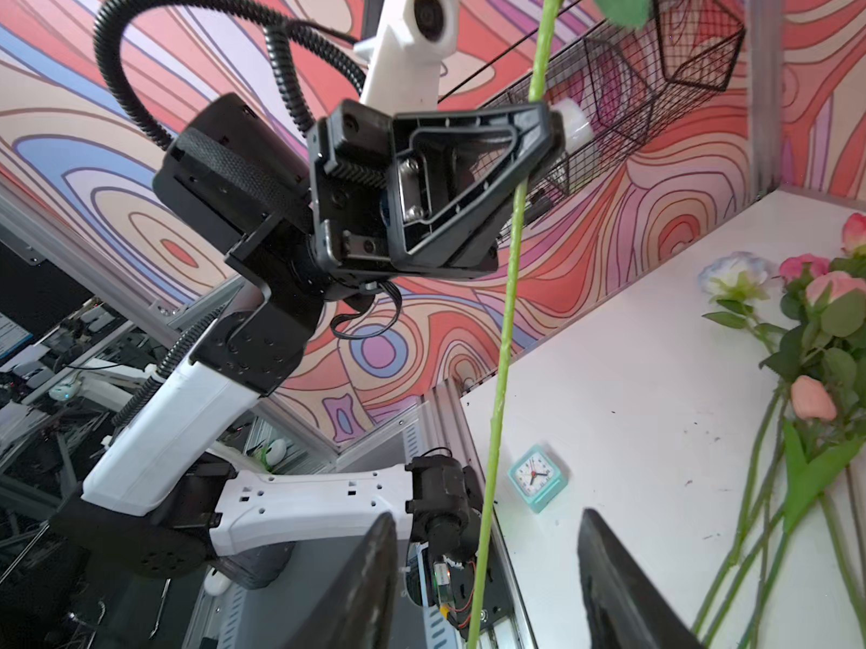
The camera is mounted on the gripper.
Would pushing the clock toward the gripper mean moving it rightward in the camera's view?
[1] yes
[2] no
[2]

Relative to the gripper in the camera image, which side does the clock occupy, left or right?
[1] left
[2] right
[2]

